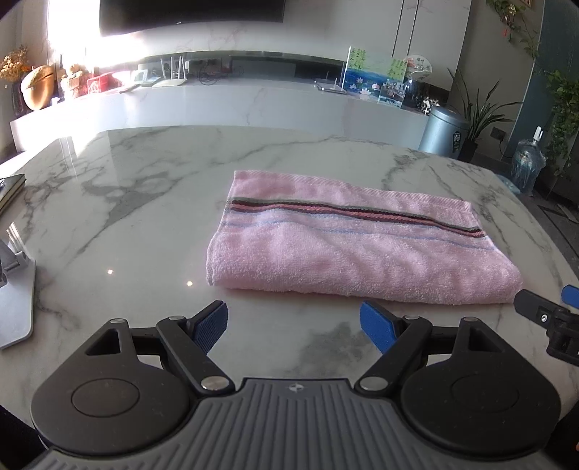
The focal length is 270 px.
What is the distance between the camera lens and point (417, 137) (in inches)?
56.64

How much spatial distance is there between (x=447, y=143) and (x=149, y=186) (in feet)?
4.694

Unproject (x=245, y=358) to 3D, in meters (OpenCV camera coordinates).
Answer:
(-0.034, 0.084, 0.177)

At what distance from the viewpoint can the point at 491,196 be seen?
44.2 centimetres

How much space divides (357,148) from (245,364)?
428 mm

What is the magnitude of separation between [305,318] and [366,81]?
1634 millimetres

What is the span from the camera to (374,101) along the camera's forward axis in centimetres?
135.4

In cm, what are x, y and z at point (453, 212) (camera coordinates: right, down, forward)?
(21.7, -3.7, 32.2)

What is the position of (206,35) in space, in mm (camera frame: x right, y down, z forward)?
(-518, -1212, 1207)

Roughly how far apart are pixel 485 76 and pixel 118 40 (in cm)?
252.3

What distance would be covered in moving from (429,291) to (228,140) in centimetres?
39.4

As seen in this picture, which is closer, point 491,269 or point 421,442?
point 421,442

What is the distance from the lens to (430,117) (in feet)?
4.129

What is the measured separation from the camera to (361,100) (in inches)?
51.91

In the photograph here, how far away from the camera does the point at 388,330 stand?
0.103m

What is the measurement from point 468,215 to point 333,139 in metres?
0.294

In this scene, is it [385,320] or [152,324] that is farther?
[152,324]

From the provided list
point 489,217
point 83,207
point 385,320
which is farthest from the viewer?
point 489,217

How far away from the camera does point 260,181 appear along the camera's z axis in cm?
29.7

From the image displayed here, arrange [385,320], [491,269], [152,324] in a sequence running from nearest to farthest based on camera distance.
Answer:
[385,320] < [152,324] < [491,269]

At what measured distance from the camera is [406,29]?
1169 millimetres

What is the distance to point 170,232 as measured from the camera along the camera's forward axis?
26.0 cm

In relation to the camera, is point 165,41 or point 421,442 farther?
point 165,41
